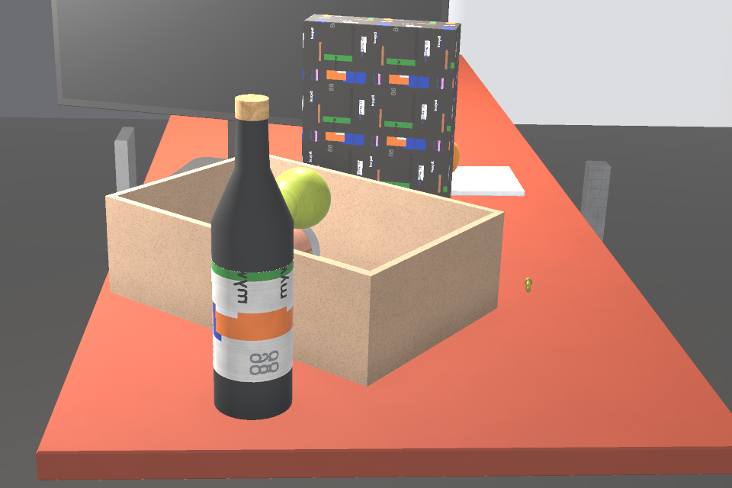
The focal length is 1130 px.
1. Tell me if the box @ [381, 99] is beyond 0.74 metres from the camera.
yes
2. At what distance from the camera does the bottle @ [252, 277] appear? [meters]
I'd say 1.02 metres.
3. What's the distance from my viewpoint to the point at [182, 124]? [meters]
It's roughly 2.10 metres from the lens.
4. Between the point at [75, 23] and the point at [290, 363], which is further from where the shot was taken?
The point at [75, 23].
